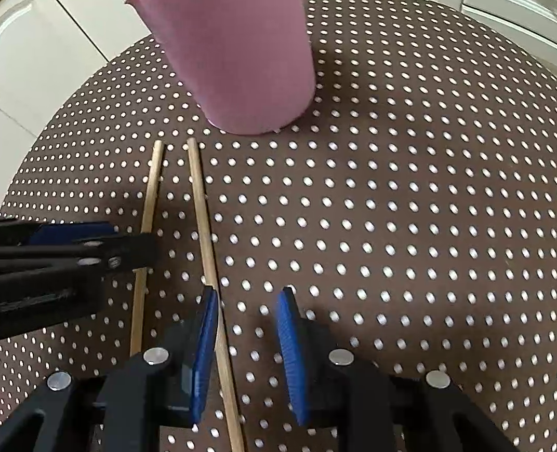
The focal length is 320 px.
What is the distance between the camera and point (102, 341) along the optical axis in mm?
164

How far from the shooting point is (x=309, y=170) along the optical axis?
176 mm

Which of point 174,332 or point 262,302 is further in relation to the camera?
point 262,302

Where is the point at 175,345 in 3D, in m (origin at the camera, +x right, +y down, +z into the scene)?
(-0.028, 0.034, 0.082)

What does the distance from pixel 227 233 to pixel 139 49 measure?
21.3 cm

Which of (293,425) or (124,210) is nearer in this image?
(293,425)

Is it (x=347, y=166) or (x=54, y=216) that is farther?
(x=54, y=216)

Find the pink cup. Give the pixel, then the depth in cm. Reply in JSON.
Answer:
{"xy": [240, 55], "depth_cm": 13.2}

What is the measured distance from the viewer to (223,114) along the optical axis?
178 mm

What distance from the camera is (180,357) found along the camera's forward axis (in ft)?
0.26

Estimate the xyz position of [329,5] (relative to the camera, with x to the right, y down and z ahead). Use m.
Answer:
(0.048, -0.184, 0.222)

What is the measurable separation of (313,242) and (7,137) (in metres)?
1.13

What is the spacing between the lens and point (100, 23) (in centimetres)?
80.0

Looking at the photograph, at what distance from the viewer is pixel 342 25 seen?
0.692 ft

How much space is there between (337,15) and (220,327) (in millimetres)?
243

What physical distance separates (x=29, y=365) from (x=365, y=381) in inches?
9.21

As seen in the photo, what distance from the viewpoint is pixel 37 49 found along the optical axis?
71.8 cm

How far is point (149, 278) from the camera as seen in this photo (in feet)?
0.56
